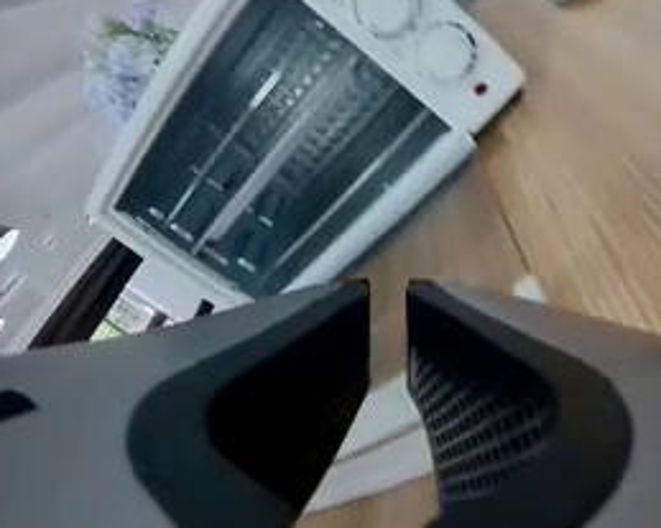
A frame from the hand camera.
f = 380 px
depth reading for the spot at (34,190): 633 centimetres
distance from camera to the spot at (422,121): 34 centimetres
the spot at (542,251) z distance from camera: 22 centimetres
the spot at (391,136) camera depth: 36 centimetres
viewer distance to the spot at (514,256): 24 centimetres
